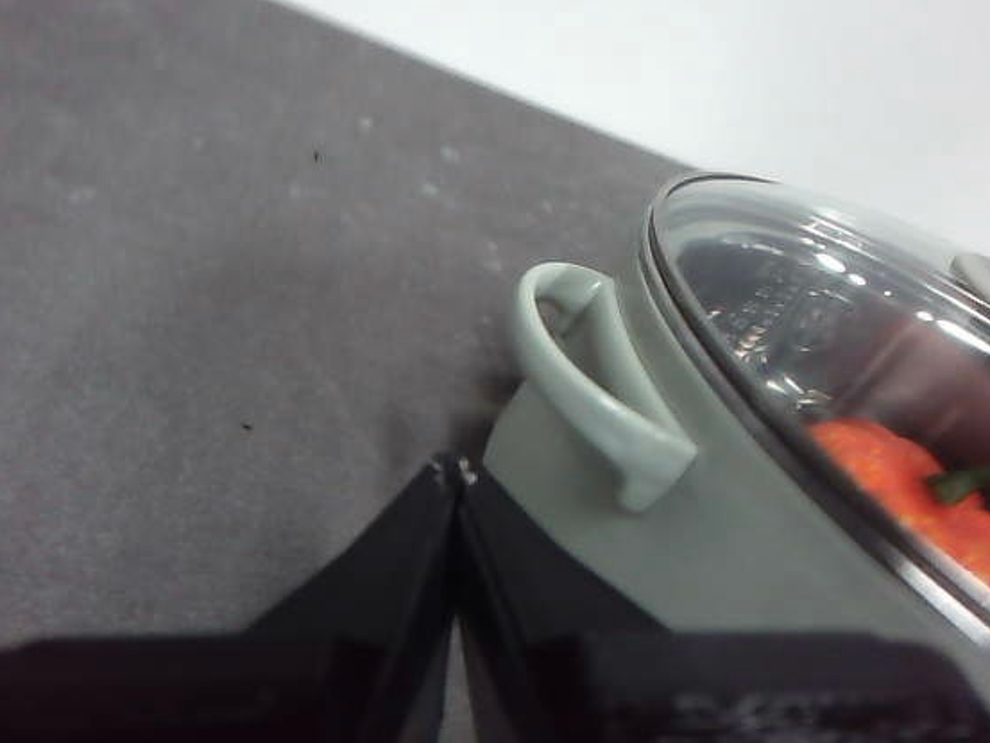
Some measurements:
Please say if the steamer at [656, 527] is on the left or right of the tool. Pretty sure it's right.
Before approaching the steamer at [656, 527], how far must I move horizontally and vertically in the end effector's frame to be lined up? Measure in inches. In the gripper's own frame, pointing the fingers straight at the steamer at [656, 527] calls for a shift of 2.0 in to the right and 1.9 in down.
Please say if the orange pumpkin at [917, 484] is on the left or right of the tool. Pretty sure it's right.
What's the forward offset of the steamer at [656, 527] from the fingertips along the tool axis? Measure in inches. About 2.1 in along the axis.
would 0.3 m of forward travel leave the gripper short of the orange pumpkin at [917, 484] No.
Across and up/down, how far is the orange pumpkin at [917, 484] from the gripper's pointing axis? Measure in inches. Go 6.3 in to the right and 3.3 in down.
